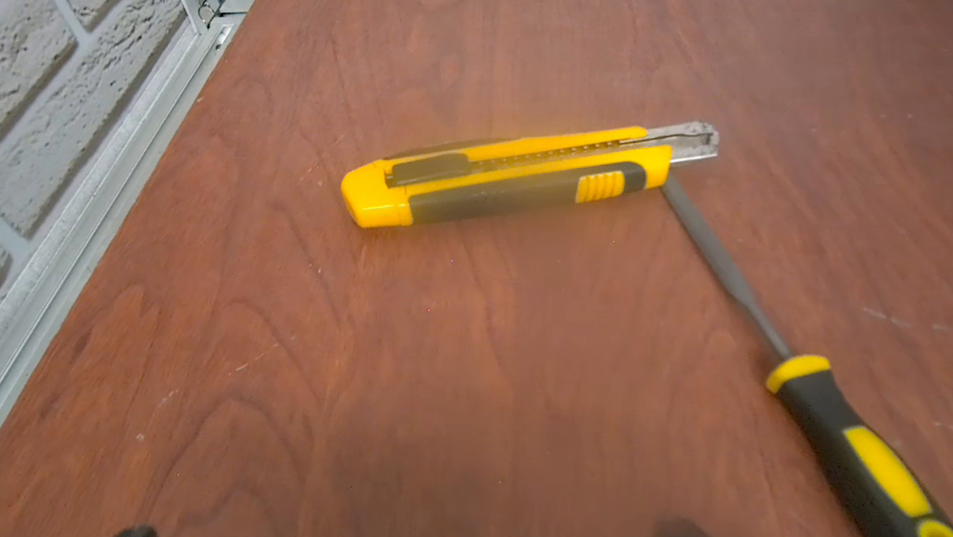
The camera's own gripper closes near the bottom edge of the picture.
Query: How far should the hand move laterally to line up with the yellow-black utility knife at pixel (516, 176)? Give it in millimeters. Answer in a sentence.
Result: Laterally, the yellow-black utility knife at pixel (516, 176) lies away from the gripper tips by 44mm right.
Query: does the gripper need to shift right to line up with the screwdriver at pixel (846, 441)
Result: Yes
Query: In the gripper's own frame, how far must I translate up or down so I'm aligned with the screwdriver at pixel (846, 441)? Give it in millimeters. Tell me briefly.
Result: Move 24mm down.
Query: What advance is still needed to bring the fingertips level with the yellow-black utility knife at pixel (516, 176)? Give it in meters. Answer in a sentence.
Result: To be level with the yellow-black utility knife at pixel (516, 176), the gripper must still advance 0.15m.
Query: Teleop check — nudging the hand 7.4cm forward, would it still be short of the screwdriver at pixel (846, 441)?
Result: No
